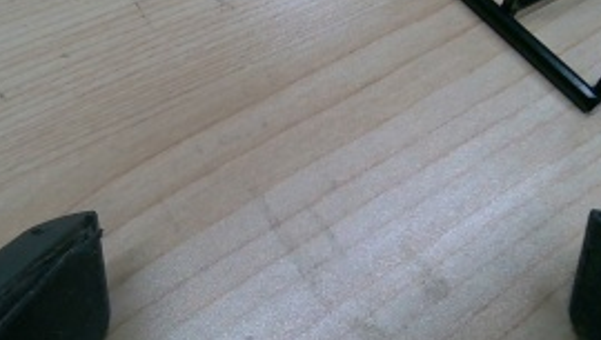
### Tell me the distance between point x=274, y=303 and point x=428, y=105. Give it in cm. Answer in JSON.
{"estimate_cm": 6.2}

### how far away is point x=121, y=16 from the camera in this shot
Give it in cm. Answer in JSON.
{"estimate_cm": 13.7}

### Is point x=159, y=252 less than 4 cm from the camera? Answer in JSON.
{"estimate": false}

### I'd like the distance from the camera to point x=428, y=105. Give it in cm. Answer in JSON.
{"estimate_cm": 12.2}

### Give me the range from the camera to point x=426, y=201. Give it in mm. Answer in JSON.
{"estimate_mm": 109}

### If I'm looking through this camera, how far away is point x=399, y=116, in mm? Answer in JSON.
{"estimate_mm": 120}

